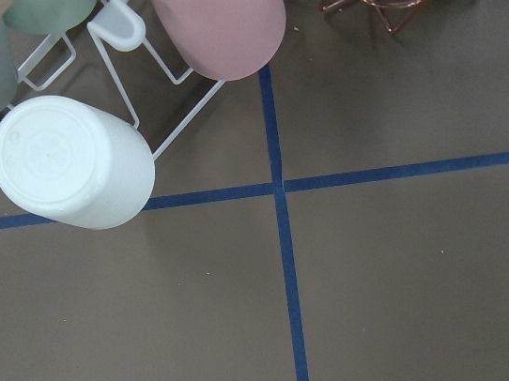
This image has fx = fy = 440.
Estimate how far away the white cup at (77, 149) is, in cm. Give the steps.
Actual size ≈ 5.6 cm
Opposite edges: (51, 219), (94, 108)
Apparent size = √((94 − 51)² + (219 − 108)²) = 119 px
Distance from the camera = focal length × actual size ÷ apparent size = 440 × 5.6 ÷ 119 = 20.7 cm
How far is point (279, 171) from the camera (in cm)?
35.6
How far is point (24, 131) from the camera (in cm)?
19.8
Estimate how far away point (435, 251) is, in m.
0.353
